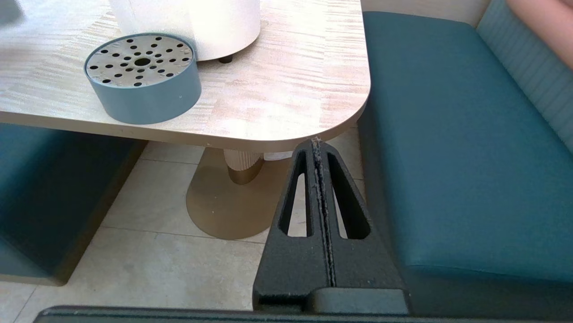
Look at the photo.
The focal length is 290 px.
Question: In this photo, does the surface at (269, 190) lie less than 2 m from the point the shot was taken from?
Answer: yep

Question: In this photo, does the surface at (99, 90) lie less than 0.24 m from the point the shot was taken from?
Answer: nope

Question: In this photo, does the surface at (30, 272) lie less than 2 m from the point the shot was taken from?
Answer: yep

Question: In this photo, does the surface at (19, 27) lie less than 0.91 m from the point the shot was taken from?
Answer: yep

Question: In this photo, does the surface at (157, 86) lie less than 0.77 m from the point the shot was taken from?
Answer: yep

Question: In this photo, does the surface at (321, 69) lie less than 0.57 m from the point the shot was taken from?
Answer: yep

